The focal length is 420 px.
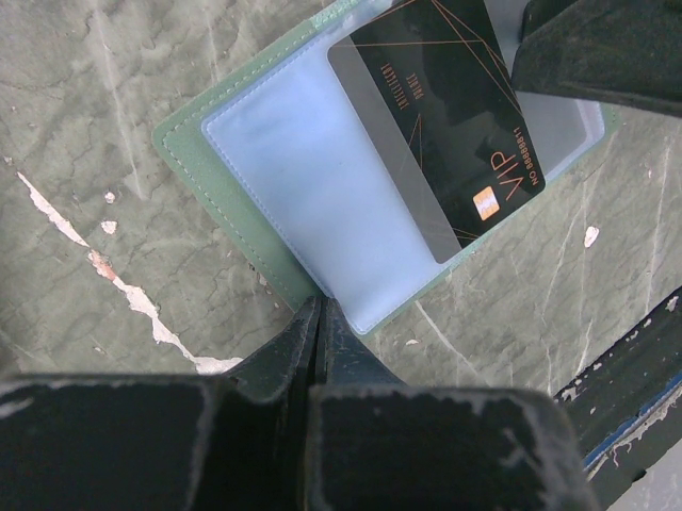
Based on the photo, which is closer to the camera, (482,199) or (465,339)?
(482,199)

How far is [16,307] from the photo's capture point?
0.12 meters

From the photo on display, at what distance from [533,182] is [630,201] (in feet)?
0.26

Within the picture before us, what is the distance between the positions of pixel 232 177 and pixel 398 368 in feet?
0.34

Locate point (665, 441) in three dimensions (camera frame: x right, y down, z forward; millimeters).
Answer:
(213, 120, 270)

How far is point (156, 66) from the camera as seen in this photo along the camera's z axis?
116mm

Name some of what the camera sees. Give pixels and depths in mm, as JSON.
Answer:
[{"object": "black credit card", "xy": [442, 117], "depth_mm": 139}]

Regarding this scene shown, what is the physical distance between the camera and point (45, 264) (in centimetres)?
11.9

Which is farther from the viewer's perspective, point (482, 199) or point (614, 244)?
point (614, 244)

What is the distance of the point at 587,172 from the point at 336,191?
0.12 metres

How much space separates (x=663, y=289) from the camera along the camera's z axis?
9.09 inches

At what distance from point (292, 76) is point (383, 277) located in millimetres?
75

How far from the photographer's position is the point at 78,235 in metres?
0.12

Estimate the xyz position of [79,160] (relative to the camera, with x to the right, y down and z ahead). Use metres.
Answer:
(-0.073, -0.027, 0.115)

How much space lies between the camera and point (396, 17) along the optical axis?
12.5 cm

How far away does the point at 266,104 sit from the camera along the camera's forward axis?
125 millimetres

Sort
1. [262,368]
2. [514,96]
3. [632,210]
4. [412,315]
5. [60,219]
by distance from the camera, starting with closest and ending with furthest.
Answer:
[262,368] < [60,219] < [514,96] < [412,315] < [632,210]

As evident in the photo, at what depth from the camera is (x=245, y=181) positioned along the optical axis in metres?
0.13
